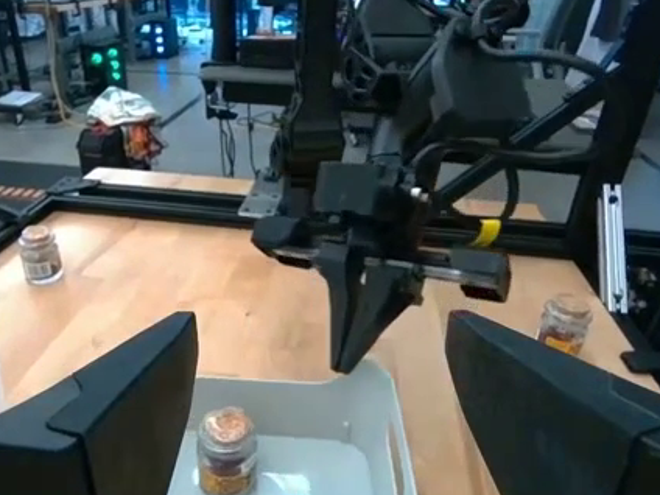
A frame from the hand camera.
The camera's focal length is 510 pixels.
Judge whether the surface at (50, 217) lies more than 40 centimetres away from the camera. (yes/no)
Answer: Yes
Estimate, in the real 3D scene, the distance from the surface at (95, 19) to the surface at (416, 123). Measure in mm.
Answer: 5490 millimetres
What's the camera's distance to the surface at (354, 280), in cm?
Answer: 35.8 centimetres
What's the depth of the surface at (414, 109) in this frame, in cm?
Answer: 34.8 centimetres
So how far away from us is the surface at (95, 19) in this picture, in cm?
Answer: 477.8 centimetres
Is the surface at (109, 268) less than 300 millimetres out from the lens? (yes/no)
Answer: No
